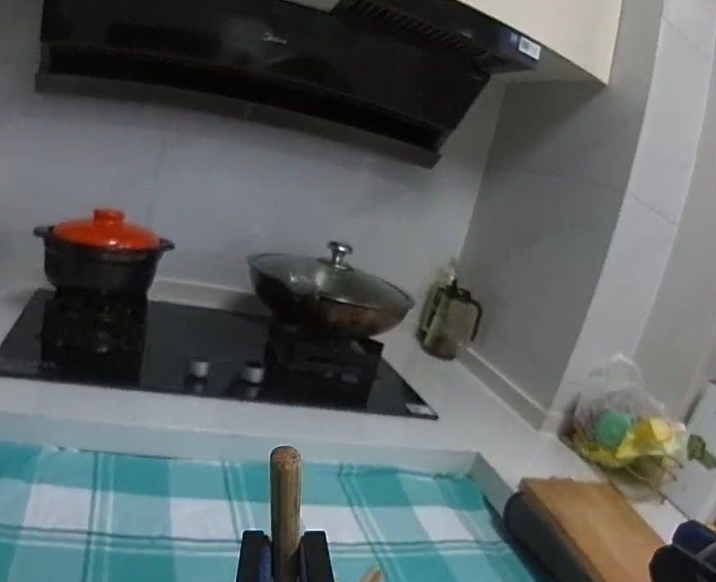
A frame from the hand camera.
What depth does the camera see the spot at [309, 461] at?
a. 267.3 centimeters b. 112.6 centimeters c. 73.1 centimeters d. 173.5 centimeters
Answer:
c
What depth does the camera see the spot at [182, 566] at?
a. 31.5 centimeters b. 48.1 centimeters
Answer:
b
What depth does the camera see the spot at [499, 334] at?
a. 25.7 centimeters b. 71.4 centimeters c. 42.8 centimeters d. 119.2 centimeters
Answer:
d
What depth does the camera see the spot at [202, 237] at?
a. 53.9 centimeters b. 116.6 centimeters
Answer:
b
